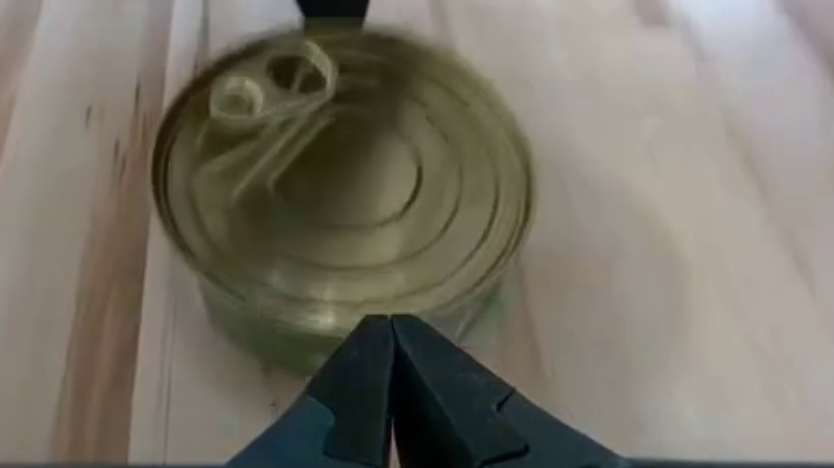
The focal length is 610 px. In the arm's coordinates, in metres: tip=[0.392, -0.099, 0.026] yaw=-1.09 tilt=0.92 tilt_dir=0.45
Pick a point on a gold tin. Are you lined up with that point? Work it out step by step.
Gold tin: at (345, 186)
Spot straight below the gripper: (378, 407)
Gap right in the picture: about -0.009 m
Gap up in the picture: about 0.051 m
Picture right, in the arm's axes = (cos(yaw), sin(yaw)) = (cos(-1.09), sin(-1.09)) = (0.462, -0.887)
Picture up, in the arm's axes = (-sin(yaw), cos(yaw)) = (0.887, 0.462)
Move = gap right * picture right + gap up * picture up = -0.009 * (0.462, -0.887) + 0.051 * (0.887, 0.462) = (0.041, 0.032) m
Target = tip + move = (0.392, -0.099) + (0.041, 0.032) = (0.433, -0.067) m
Distance to move = sqrt(0.041^2 + 0.032^2) = 0.052 m
Lined up (within 0.02 m)? 0.052 >= 0.02, so no
